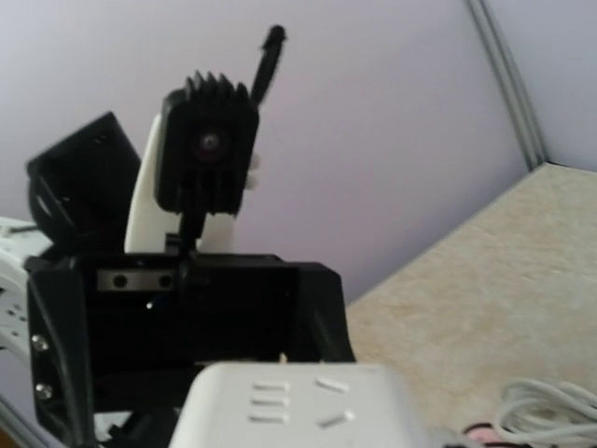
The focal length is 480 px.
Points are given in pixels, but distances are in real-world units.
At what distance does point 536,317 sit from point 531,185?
333mm

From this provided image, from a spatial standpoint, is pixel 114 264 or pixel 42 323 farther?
pixel 114 264

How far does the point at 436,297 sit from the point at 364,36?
16.06 inches

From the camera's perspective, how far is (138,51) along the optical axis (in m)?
0.62

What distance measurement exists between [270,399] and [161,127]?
11.6cm

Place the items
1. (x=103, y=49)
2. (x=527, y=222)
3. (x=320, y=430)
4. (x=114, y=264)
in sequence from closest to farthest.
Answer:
(x=320, y=430)
(x=114, y=264)
(x=103, y=49)
(x=527, y=222)

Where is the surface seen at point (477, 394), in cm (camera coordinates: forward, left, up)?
(48.2, -19.9, -18.4)

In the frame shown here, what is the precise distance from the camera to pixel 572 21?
0.59m

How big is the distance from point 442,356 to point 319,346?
16.80 inches

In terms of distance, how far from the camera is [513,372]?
0.48 meters

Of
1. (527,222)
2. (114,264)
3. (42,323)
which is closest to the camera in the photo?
(42,323)

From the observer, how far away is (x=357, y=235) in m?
0.78

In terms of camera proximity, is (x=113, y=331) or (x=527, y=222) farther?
(x=527, y=222)

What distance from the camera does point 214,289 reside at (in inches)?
7.88

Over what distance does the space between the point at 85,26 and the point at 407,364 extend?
0.62 meters

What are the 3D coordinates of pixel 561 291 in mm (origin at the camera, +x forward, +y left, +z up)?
(540, -331, -83)

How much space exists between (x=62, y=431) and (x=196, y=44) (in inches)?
23.17

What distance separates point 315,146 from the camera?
722mm

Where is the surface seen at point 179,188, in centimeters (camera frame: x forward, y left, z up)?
(18.0, 4.4, 1.4)

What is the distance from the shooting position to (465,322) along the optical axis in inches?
23.20

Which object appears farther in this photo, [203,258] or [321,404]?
[203,258]

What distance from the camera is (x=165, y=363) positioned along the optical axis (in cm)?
20.3

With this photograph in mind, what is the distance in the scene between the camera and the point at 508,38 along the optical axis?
74.1 centimetres
